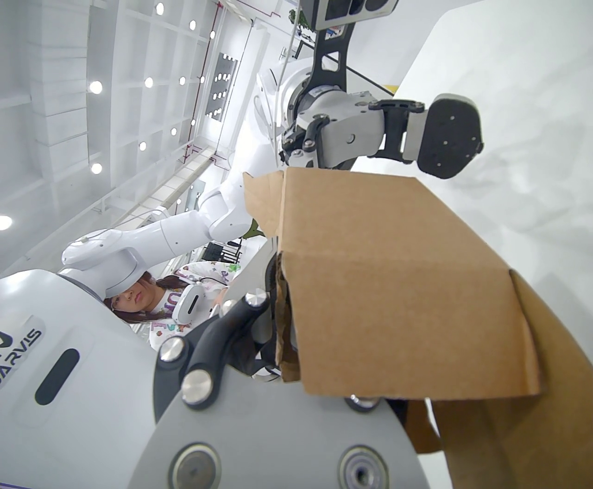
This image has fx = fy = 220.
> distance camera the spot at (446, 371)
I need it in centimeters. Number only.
5.5
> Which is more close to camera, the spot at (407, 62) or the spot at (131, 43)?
spot at (407, 62)
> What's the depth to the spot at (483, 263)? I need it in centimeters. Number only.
7.1
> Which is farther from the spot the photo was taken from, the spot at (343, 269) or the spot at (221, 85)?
spot at (221, 85)
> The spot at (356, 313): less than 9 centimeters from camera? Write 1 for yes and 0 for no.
1
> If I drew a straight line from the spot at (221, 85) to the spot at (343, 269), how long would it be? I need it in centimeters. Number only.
735.6
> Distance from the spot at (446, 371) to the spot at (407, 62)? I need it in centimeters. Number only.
212.6
